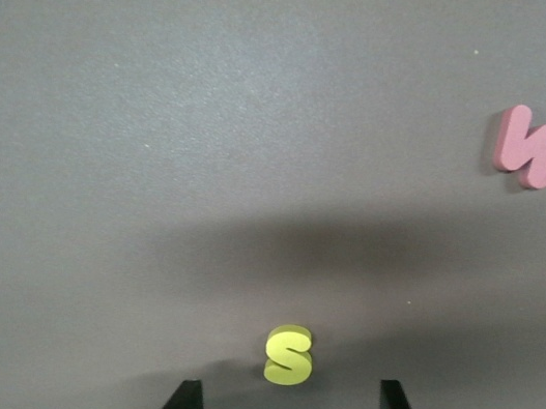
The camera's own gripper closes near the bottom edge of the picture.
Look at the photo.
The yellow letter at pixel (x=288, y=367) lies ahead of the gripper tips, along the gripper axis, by 0.9 cm.
